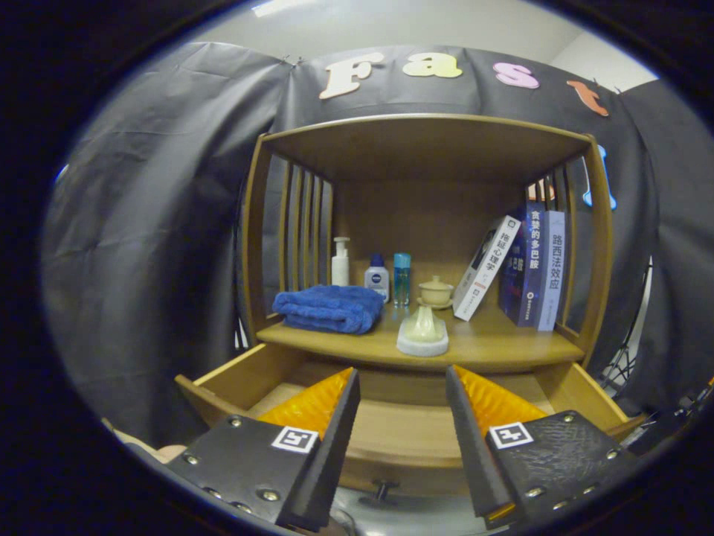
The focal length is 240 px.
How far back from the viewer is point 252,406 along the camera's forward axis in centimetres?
31.7

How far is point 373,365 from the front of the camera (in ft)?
1.53

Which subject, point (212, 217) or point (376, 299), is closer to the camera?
point (376, 299)

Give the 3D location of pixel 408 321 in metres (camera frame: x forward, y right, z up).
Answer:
(0.363, 0.078, -0.096)

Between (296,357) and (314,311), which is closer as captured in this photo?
(314,311)

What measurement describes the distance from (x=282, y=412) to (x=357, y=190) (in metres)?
0.66

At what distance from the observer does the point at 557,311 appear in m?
0.32

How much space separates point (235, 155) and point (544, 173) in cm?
93.9

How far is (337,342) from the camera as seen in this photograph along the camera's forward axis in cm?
36.0

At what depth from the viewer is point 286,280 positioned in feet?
1.58

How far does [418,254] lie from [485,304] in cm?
23.1

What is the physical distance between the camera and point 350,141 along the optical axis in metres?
0.38

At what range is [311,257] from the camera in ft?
1.93

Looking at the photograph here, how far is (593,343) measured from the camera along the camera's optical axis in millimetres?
203

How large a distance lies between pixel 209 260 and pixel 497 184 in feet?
2.99

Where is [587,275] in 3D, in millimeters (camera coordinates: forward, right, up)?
(490, 685, -18)

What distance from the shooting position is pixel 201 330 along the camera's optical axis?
0.69 meters

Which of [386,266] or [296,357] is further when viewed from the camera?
[386,266]

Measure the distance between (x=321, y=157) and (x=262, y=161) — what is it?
0.14 metres

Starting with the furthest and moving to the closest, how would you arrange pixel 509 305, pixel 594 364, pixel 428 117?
pixel 594 364 → pixel 509 305 → pixel 428 117

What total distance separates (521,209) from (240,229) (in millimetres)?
839

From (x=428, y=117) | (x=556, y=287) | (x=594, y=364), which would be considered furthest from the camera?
(x=594, y=364)

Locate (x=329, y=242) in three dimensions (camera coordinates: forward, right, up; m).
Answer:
(0.654, -0.077, 0.079)
